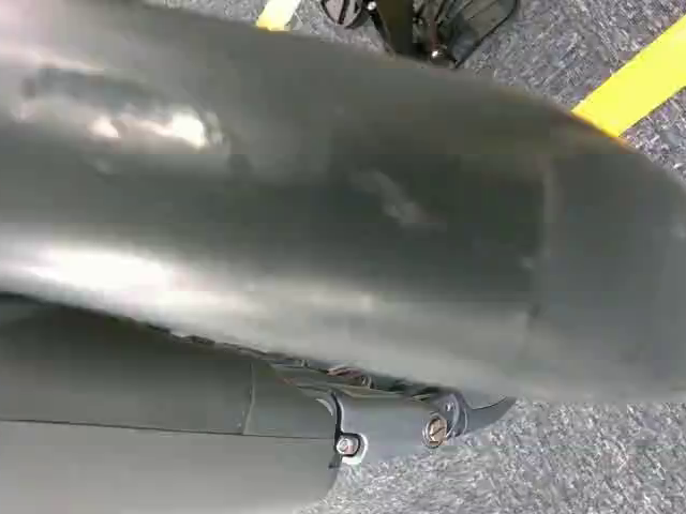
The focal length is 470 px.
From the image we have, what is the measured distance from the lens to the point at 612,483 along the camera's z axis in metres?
0.59

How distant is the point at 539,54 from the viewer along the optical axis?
57.6 cm

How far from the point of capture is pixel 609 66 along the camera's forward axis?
1.735ft

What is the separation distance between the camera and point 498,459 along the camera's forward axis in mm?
686

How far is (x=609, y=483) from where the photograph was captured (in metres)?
0.59

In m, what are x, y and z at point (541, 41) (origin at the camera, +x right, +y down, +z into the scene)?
(0.255, -0.278, 0.572)

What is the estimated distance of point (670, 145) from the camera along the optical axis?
492 millimetres

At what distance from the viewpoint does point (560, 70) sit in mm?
564

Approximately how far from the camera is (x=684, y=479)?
532 millimetres

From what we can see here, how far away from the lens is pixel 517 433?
66.2 cm
